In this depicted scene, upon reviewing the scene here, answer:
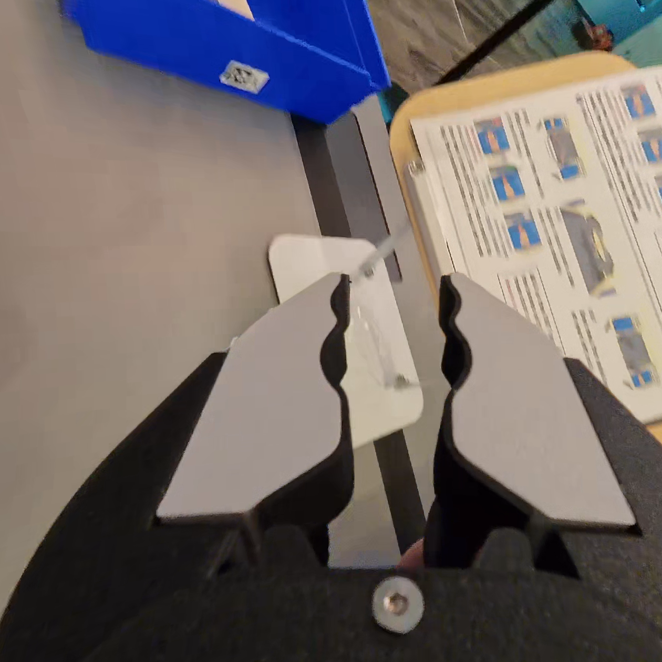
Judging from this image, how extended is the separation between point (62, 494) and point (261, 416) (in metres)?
0.276

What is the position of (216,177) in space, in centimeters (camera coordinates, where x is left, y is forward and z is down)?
(10.5, 42.6, -15.0)

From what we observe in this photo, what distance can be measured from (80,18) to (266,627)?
44.5cm

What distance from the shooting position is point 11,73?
1.131 feet

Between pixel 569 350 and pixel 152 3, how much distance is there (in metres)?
0.421

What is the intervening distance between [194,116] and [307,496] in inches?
17.61

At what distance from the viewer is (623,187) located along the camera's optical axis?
0.314m

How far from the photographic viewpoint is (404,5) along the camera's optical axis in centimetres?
237.4

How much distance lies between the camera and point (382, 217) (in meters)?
0.567

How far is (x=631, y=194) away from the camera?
1.027 ft

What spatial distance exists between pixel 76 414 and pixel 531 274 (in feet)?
1.117

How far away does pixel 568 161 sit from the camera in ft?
1.057

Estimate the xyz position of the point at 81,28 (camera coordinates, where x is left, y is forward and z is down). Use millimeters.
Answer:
(194, 363, -243)

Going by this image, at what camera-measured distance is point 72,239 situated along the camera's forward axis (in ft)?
1.113

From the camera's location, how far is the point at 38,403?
0.303 metres

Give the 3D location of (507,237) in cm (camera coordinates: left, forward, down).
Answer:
(-14.6, 32.2, -7.6)

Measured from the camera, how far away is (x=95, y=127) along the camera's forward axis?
0.370m
